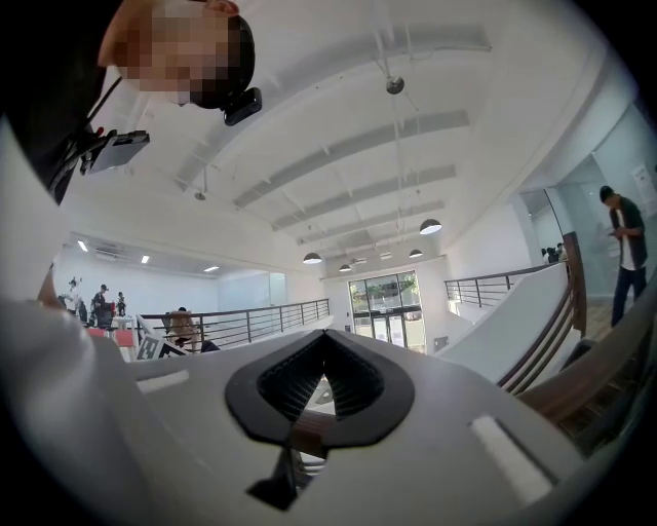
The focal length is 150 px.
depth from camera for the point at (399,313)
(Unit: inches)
230.4 inches.

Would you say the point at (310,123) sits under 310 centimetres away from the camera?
Yes.

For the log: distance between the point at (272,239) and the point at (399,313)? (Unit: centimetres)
552.7 centimetres.

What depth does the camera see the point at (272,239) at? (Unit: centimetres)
430.9 centimetres.

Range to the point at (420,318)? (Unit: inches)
217.8 inches.

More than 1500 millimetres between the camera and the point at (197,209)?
Yes.

